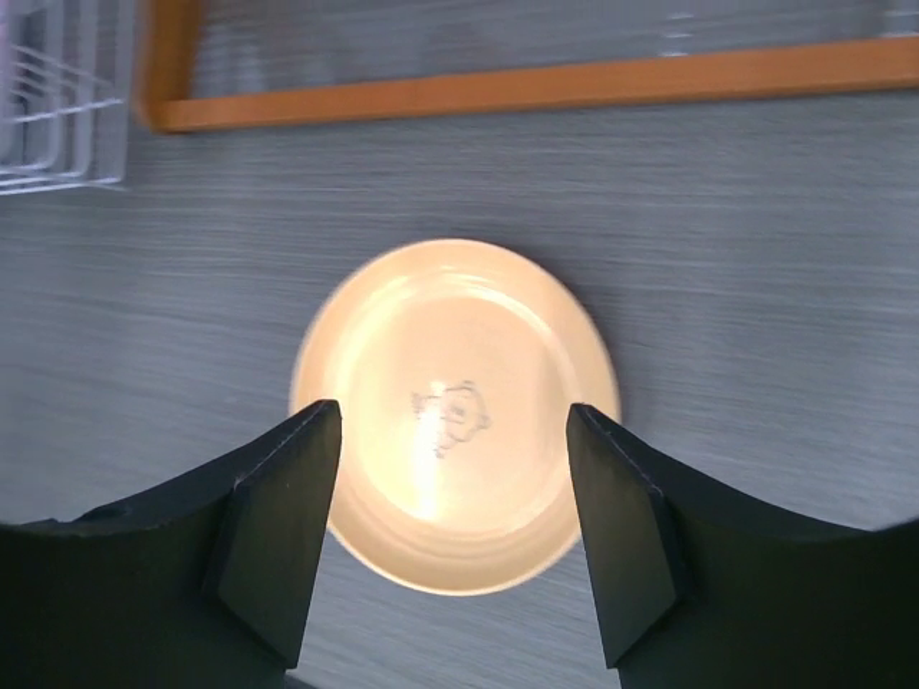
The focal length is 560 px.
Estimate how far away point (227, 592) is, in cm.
7.9
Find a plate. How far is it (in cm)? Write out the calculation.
Position in the image: (454, 352)
Edges: (393, 580), (504, 249)
Size in pixels = √((504 - 393)² + (580 - 249)²) = 349 px
Real size ≈ 19.6 cm
Distance from the camera = focal length · real size / size in pixels = 560 · 19.6 / 349 = 31.4 cm
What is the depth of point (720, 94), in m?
0.271
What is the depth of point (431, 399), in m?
0.338
